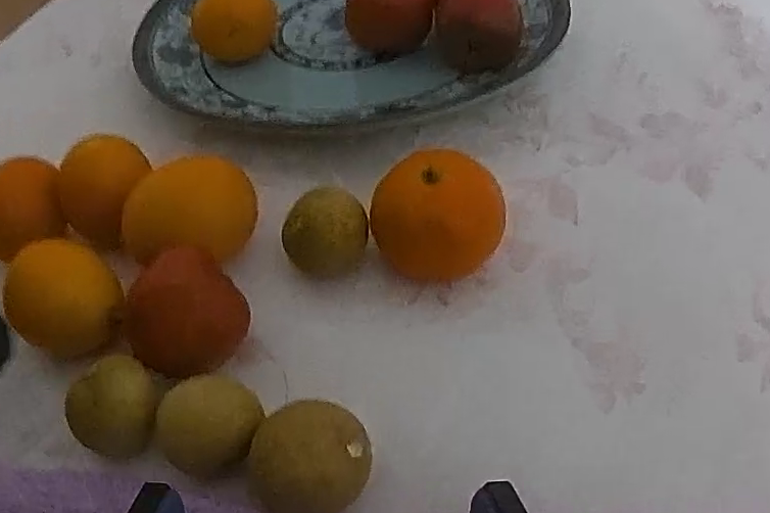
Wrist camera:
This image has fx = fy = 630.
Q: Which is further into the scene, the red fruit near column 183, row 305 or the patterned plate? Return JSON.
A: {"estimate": "patterned plate"}
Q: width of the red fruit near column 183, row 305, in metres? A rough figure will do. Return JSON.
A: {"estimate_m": 0.03}
